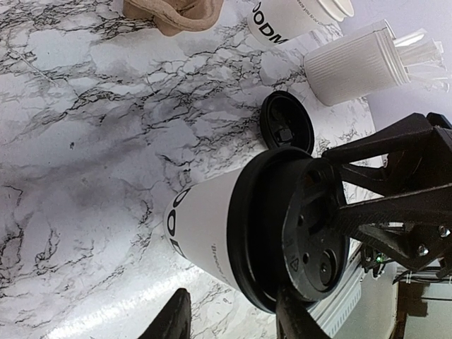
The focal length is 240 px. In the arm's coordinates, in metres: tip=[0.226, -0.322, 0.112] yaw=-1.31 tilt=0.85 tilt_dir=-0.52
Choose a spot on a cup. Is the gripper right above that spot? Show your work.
Cup: at (358, 65)
Where the gripper would land: (150, 255)
Error right in the image ~ 0.250 m
Error up in the image ~ 0.230 m
Image right, in the arm's axes = (cos(yaw), sin(yaw)) = (cos(-1.31), sin(-1.31)) = (0.258, -0.966)
Image up, in the arm's axes = (-sin(yaw), cos(yaw)) = (0.966, 0.258)
Move = error right * image right + error up * image up = 0.250 * (0.258, -0.966) + 0.230 * (0.966, 0.258) = (0.287, -0.182) m
New position = tip + move = (0.226, -0.322) + (0.287, -0.182) = (0.513, -0.504) m
Distance to move = sqrt(0.287**2 + (-0.182)**2) = 0.340 m
Lined up (within 0.02 m)? 0.340 >= 0.02, so no
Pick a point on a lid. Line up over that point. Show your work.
Lid: at (286, 125)
Where the gripper would land: (150, 255)
Error right in the image ~ 0.172 m
Error up in the image ~ 0.139 m
Image right, in the arm's axes = (cos(yaw), sin(yaw)) = (cos(-1.31), sin(-1.31)) = (0.258, -0.966)
Image up, in the arm's axes = (-sin(yaw), cos(yaw)) = (0.966, 0.258)
Move = error right * image right + error up * image up = 0.172 * (0.258, -0.966) + 0.139 * (0.966, 0.258) = (0.179, -0.130) m
New position = tip + move = (0.226, -0.322) + (0.179, -0.130) = (0.405, -0.452) m
Distance to move = sqrt(0.179**2 + (-0.130)**2) = 0.221 m
Already lined up (within 0.02 m)? 0.221 >= 0.02, so no
